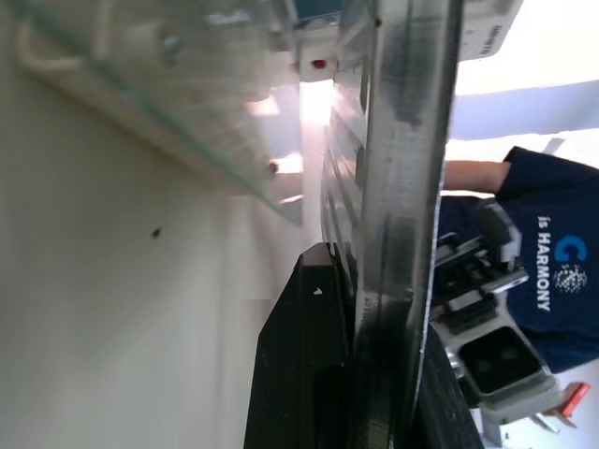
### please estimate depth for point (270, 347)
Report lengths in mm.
64 mm

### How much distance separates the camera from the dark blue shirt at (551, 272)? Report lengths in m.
0.761 m

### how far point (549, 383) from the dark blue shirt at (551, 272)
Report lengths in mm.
679 mm

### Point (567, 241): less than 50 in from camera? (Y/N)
Y

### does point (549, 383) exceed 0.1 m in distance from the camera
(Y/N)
Y

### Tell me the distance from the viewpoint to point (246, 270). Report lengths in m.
0.248 m

